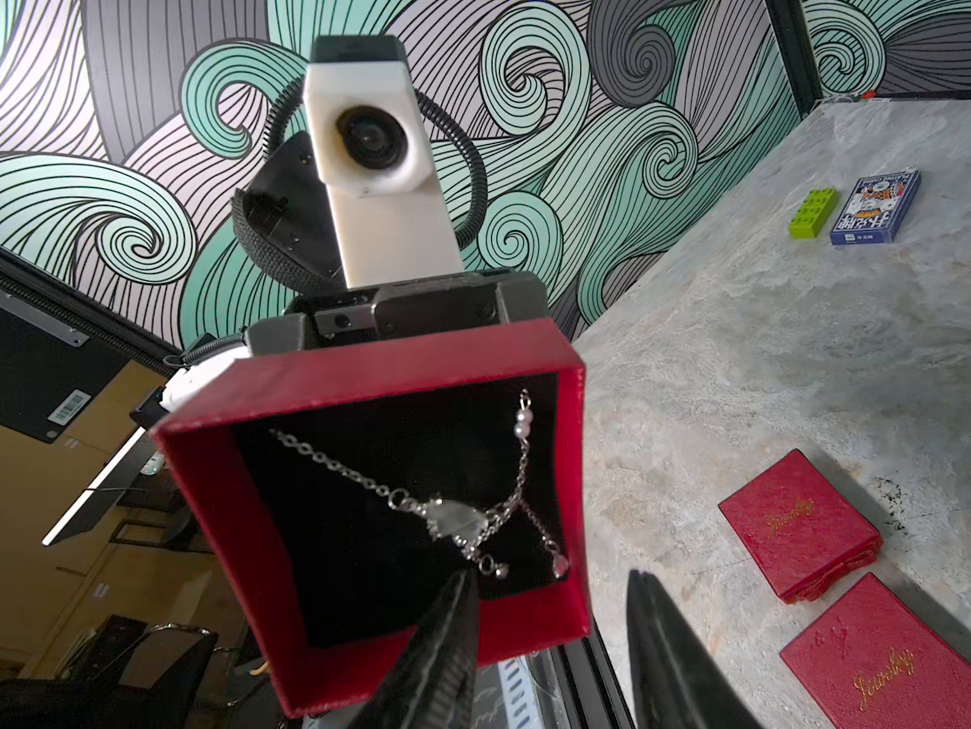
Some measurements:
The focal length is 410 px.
the red jewelry box @ column 806, row 535 width across (centimeters): 8.2
the red jewelry box @ column 806, row 535 depth (from camera) (centimeters): 32.5
